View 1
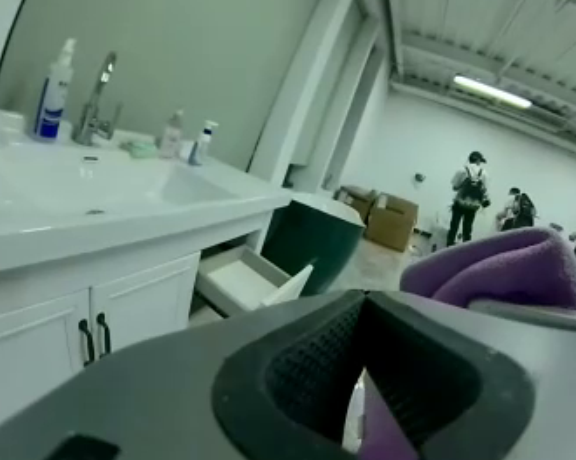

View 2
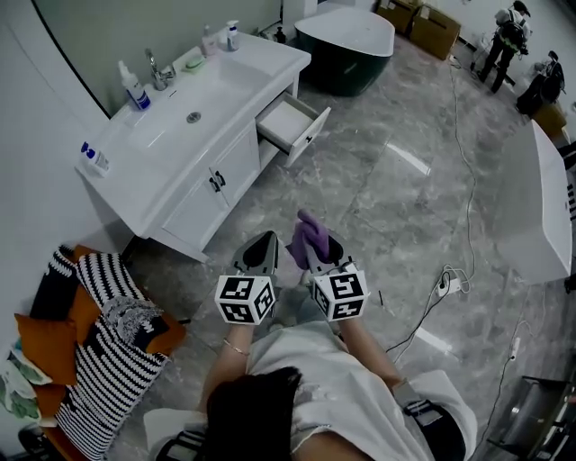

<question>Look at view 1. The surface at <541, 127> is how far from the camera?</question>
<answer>It's about 2.71 meters away.</answer>
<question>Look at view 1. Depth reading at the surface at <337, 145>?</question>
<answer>Roughly 3.29 meters.</answer>
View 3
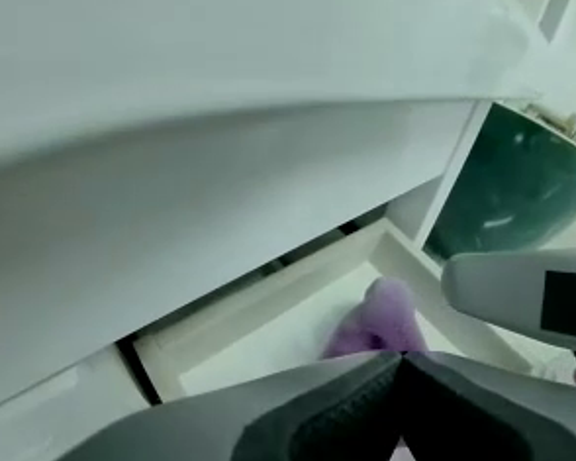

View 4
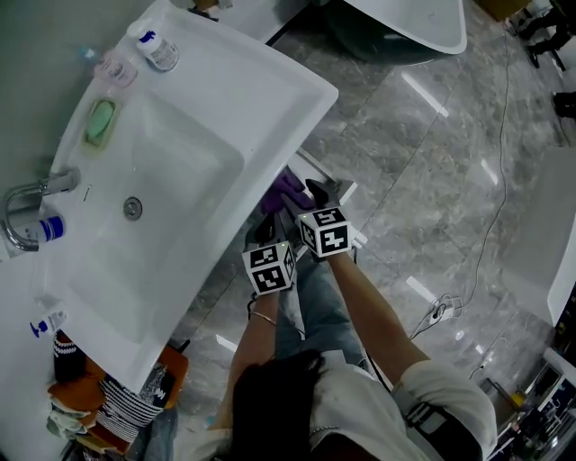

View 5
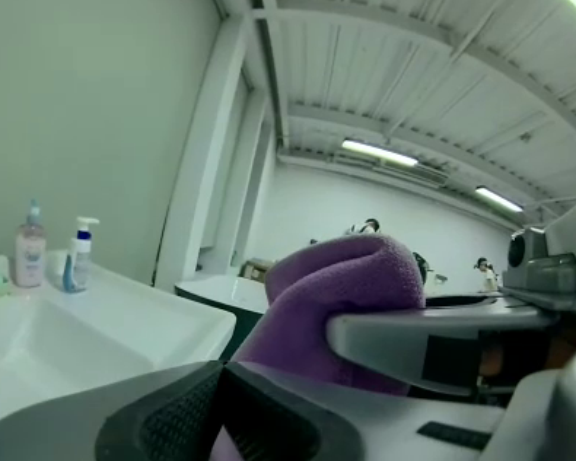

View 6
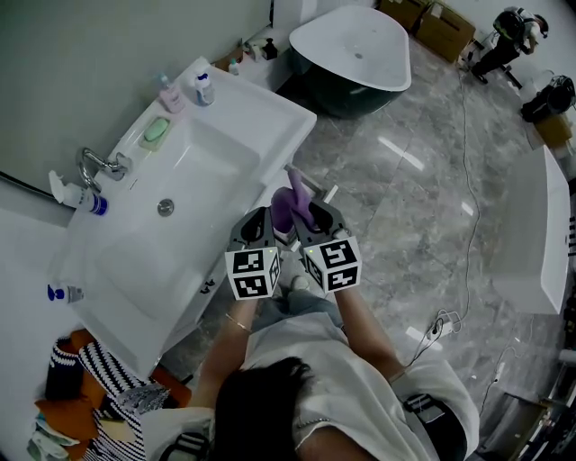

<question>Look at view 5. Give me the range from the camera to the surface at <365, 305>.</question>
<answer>Approximately 0.12 meters.</answer>
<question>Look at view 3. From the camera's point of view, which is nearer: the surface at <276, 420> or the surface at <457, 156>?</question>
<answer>The surface at <276, 420> is nearer.</answer>
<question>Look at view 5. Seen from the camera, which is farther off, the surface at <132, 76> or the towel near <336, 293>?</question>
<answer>The surface at <132, 76>, I'd say.</answer>
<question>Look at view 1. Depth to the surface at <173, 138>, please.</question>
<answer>Estimated at 0.89 meters.</answer>
